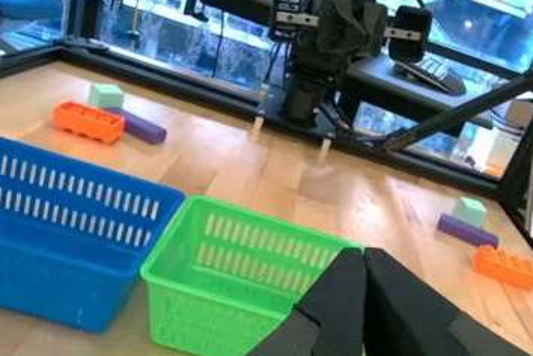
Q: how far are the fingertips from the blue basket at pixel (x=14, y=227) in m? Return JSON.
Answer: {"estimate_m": 0.346}
